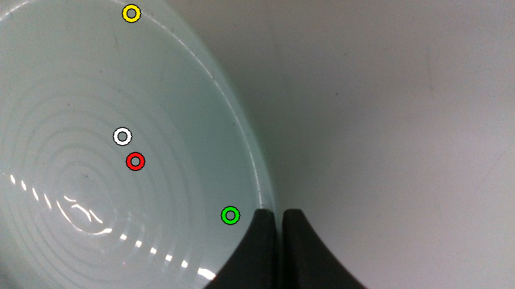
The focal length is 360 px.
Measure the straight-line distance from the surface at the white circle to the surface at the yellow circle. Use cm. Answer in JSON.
{"value_cm": 4.4}
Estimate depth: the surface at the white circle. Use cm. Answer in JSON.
{"value_cm": 13.4}
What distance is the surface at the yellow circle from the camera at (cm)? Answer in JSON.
{"value_cm": 12.5}
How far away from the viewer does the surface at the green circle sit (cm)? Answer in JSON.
{"value_cm": 13.5}
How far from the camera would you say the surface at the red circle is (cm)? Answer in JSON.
{"value_cm": 13.5}
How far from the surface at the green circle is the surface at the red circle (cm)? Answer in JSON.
{"value_cm": 4.1}
